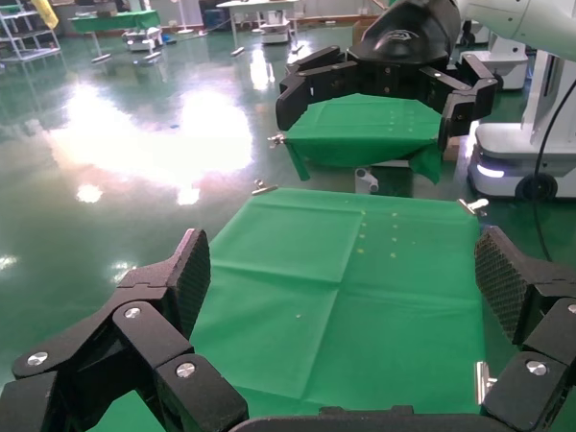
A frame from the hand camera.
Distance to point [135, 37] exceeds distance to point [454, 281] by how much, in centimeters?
approx. 551 cm
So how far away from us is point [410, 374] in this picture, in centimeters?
approx. 65 cm
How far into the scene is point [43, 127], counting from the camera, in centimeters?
approx. 373 cm
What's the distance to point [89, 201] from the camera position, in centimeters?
approx. 261 cm
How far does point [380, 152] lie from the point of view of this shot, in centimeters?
approx. 147 cm
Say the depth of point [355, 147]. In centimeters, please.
approx. 149 cm
